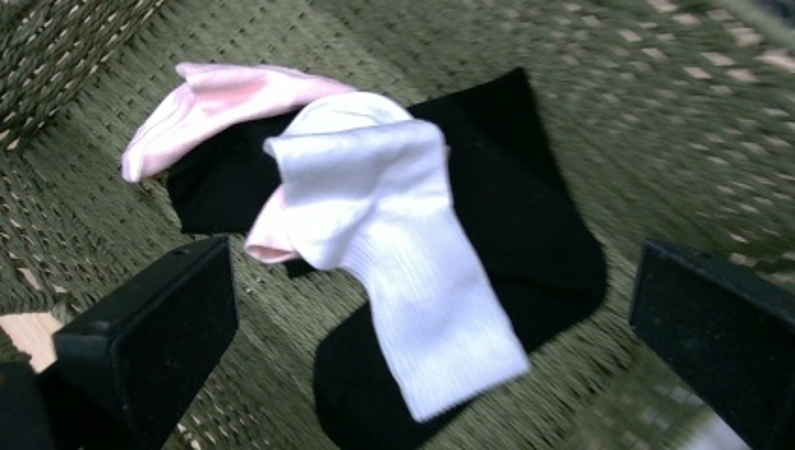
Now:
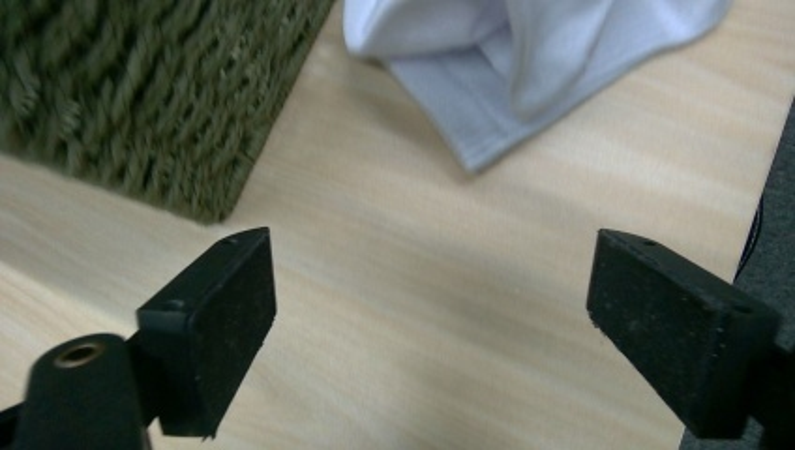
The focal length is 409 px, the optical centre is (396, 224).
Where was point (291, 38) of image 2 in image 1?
out of view
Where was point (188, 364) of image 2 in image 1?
on the gripper
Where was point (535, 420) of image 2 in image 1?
out of view
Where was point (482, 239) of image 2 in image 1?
out of view
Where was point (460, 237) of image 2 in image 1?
out of view
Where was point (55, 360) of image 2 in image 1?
on the gripper
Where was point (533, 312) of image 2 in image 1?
out of view
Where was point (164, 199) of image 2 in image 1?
out of view
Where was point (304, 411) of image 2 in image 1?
out of view
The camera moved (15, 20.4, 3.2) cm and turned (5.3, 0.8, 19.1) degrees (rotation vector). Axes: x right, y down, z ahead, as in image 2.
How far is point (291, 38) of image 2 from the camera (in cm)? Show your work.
Same point in image 1: out of view, so can't triangulate
Depth ≈ 16.1 cm
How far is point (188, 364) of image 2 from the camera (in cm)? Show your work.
Same point in image 1: it moves with the camera, so can't triangulate
Depth ≈ 6.3 cm
